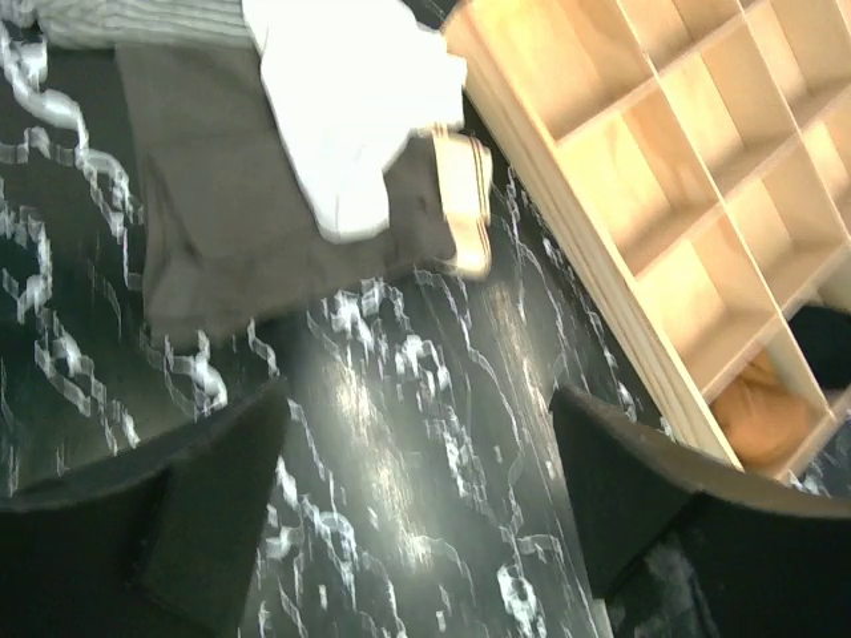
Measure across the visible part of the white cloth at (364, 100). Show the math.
Actual size ≈ 12.8 cm
Opposite edges: (278, 127), (466, 69)
Size in pixels = √((466 - 278)² + (127 - 69)²) = 197 px
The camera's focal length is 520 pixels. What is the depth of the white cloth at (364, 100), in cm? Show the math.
Distance = focal length × actual size / size in pixels = 520 × 12.8 / 197 = 33.8 cm
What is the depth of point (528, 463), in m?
0.398
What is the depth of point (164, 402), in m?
0.311
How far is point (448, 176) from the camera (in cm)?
34.5
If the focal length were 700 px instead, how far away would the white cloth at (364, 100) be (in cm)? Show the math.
Distance = focal length × actual size / size in pixels = 700 × 12.8 / 197 = 45.5 cm
